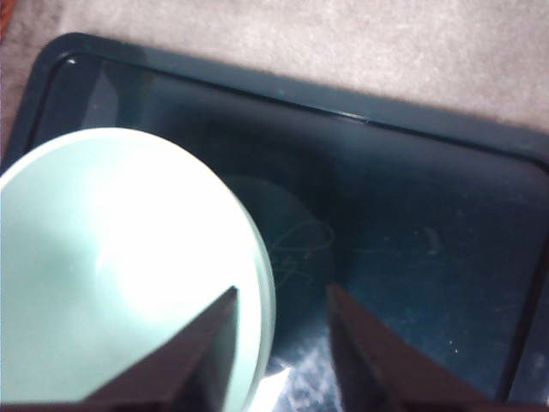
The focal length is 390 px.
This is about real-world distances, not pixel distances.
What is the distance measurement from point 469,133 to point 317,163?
0.195 ft

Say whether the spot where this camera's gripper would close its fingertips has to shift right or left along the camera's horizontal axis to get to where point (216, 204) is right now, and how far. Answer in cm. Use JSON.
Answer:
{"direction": "left", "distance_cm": 2.0}

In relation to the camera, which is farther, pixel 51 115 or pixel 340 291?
pixel 51 115

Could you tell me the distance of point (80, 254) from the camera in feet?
0.544

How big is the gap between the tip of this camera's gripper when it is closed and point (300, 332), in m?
0.046

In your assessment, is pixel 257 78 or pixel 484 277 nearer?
pixel 484 277

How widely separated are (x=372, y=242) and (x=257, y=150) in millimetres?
64

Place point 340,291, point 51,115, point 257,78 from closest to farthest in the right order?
point 340,291, point 257,78, point 51,115

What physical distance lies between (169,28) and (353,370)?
178mm

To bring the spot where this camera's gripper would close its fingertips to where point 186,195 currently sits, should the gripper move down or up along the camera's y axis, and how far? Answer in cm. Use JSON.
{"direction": "up", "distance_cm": 3.3}

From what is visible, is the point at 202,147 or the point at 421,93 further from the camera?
the point at 202,147

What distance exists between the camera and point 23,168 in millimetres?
135

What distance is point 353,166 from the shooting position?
0.162 metres

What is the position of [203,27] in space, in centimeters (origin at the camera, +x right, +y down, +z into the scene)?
(-3.8, -8.6, 18.9)

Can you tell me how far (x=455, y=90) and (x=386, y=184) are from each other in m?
0.047

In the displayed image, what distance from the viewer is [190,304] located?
16.7 centimetres

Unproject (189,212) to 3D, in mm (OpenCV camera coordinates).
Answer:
(-38, 3, 157)

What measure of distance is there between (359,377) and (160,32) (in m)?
0.182

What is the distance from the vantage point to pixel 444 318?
0.485 feet

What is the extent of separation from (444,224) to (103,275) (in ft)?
0.478

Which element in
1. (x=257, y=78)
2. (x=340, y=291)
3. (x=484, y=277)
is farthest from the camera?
(x=257, y=78)

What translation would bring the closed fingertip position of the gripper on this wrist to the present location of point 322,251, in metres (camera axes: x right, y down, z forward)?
(0.016, -0.010, 0.039)

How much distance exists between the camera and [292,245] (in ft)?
0.544

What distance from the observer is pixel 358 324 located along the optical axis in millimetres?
94

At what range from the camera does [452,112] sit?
0.156 meters

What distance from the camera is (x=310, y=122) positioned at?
0.168 m

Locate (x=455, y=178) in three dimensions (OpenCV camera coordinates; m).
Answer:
(0.067, -0.010, 0.151)
